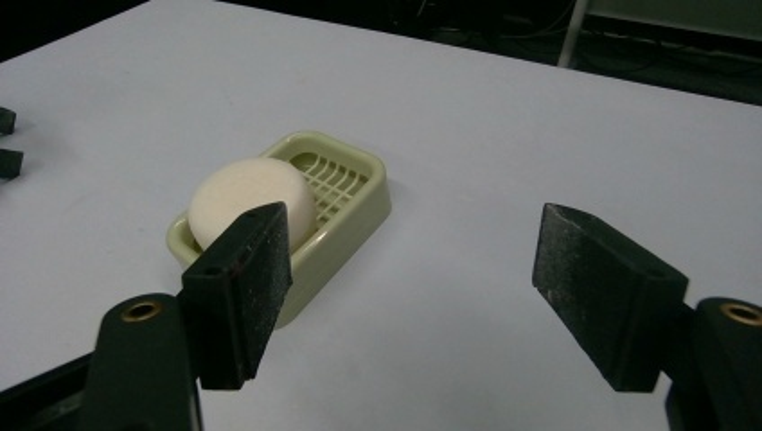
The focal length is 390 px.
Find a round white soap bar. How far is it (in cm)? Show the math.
Pixel: (256, 184)
Edge pixels: (191, 202), (313, 205)
Size in the image = √((313 − 191)² + (205 − 202)²) = 122 px
Actual size ≈ 6.4 cm
Depth = focal length × actual size ÷ size in the image = 390 × 6.4 ÷ 122 = 20.5 cm
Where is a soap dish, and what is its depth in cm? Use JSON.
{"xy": [342, 171], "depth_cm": 26.6}
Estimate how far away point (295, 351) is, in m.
0.202
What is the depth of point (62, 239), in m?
0.267
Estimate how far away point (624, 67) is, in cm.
153.0
